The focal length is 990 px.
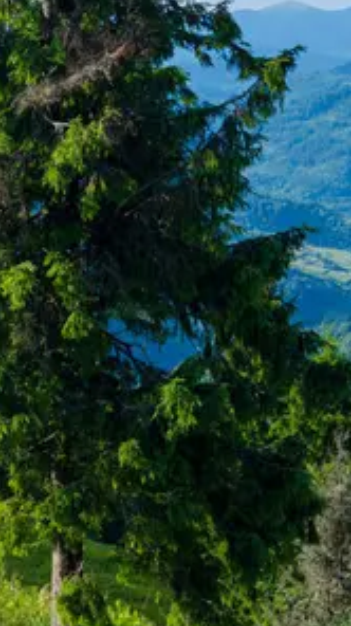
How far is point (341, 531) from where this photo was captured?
3121 centimetres

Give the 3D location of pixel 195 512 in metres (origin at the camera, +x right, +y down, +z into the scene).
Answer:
(0.19, 1.86, 9.30)

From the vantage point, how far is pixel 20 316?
932cm

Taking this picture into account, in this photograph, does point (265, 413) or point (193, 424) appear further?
point (265, 413)

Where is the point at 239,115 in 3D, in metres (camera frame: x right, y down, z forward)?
(0.64, -1.95, 9.78)

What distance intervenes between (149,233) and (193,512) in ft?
9.06

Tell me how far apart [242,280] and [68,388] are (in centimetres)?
203

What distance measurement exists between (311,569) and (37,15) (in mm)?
24429

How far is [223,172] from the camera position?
9.81 meters

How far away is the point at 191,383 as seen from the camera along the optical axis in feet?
31.1

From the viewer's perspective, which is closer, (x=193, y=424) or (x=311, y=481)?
(x=193, y=424)

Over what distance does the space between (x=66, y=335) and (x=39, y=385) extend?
0.53 metres

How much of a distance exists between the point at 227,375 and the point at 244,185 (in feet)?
6.57

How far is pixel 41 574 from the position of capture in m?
33.2

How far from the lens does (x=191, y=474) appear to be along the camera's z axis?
9.61 meters

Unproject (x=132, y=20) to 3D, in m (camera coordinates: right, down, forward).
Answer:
(-0.45, -3.07, 10.36)

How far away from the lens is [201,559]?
10303 mm

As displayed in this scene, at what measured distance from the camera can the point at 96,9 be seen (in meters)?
10.3

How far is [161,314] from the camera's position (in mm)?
10337

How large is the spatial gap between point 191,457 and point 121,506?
930 millimetres
